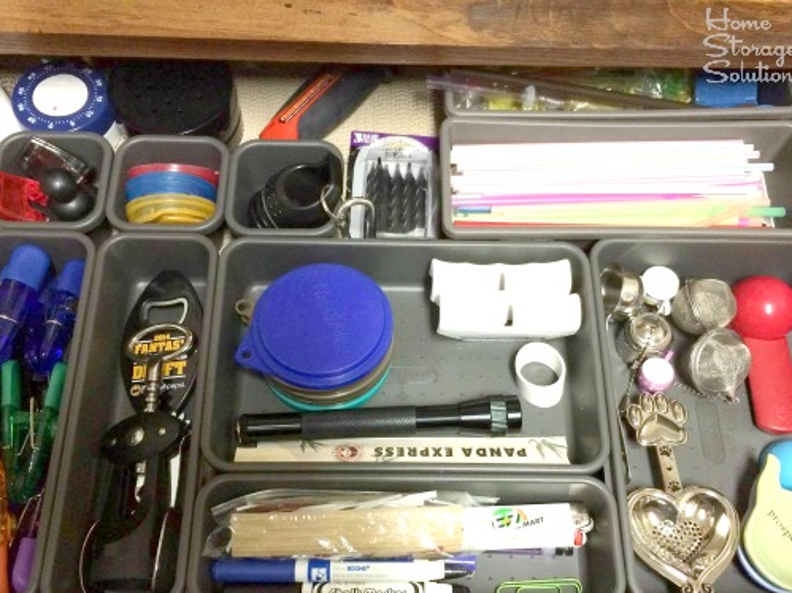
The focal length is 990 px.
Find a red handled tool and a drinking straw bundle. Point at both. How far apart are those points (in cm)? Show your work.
Red handled tool: at (770, 351), depth ≈ 59.5 cm
Drinking straw bundle: at (611, 184), depth ≈ 61.3 cm
Gap across the image ≈ 13.7 cm
Depth gap = 61.3 − 59.5 = 1.8 cm
Straight-line distance = √(gap across the image² + depth gap²) = √(13.7² + 1.8²) = 13.8 cm
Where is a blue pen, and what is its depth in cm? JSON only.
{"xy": [335, 571], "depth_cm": 52.3}
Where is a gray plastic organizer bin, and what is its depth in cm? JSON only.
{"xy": [488, 566], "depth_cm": 54.8}
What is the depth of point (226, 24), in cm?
53.3
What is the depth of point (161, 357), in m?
0.572
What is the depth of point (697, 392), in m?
0.592
